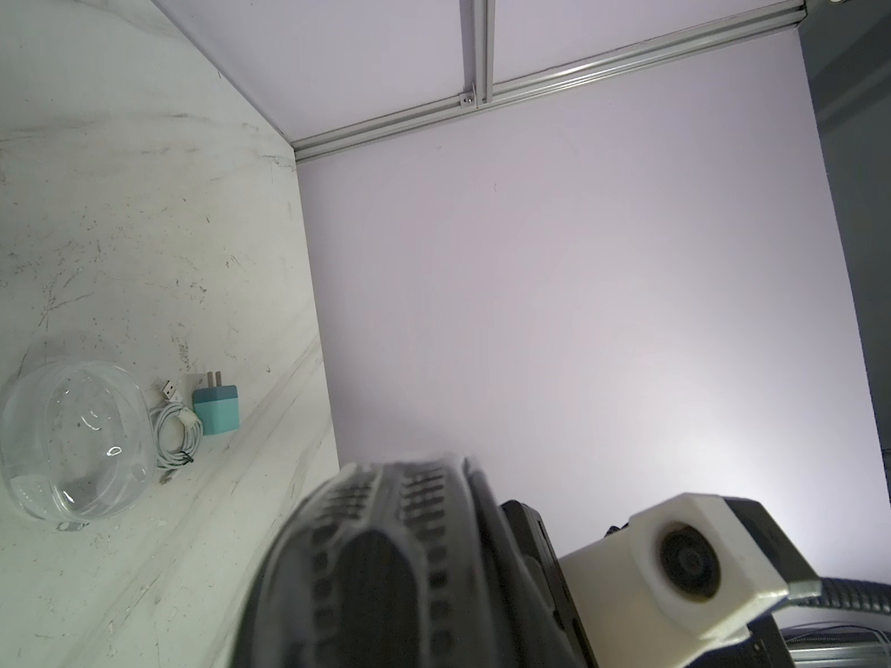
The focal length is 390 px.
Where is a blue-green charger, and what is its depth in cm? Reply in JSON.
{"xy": [216, 409], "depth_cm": 40.0}
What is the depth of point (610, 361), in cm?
72.4
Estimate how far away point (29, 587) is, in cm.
24.5
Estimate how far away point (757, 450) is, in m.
0.683
